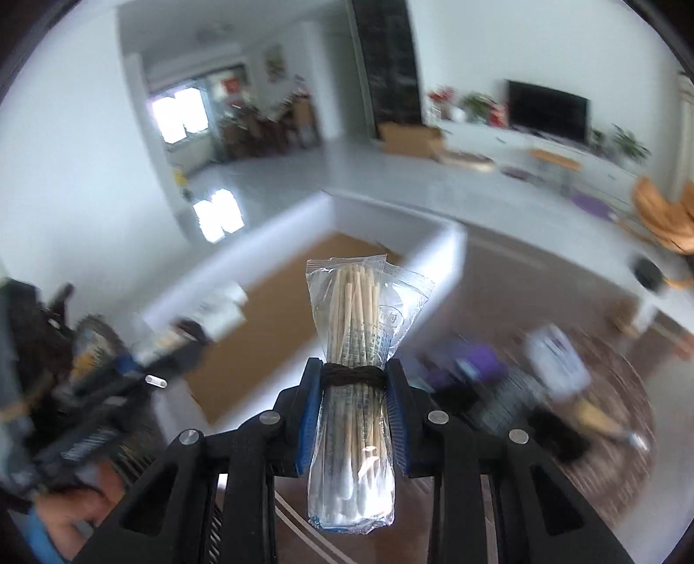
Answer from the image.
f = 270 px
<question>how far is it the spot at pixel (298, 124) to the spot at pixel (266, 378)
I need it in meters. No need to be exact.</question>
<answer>4.1</answer>
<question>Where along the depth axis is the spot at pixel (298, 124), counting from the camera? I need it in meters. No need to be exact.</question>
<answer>3.6</answer>
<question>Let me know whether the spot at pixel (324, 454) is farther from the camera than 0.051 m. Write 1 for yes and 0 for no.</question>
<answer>1</answer>
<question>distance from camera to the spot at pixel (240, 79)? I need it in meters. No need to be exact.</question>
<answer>3.5</answer>
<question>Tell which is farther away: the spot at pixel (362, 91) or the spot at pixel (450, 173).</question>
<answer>spot at pixel (362, 91)</answer>
